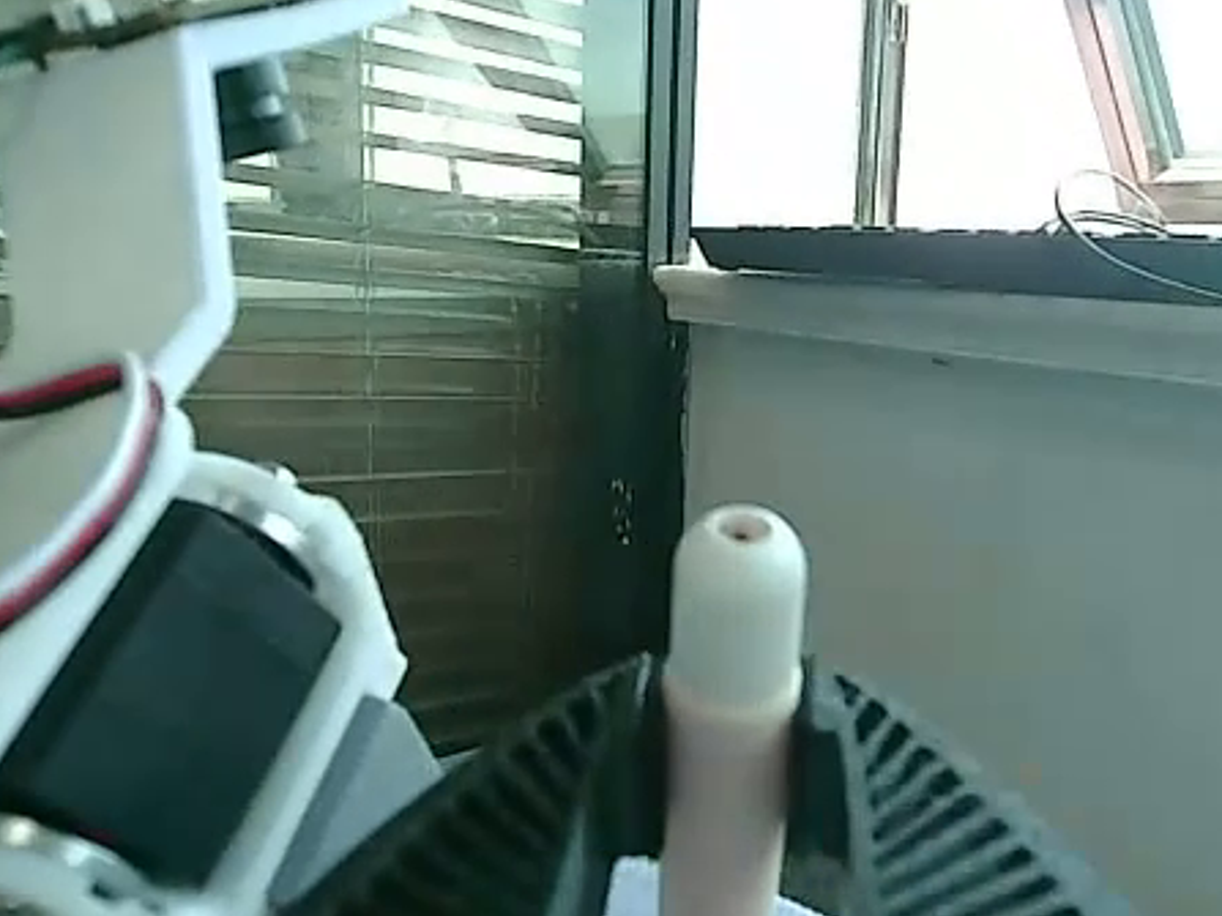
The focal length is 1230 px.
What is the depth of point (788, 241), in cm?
62.8
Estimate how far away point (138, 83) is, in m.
0.141
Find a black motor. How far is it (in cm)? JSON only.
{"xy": [138, 624], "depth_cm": 12.1}
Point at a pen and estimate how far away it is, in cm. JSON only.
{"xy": [736, 652], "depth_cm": 11.1}
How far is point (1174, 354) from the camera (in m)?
0.481
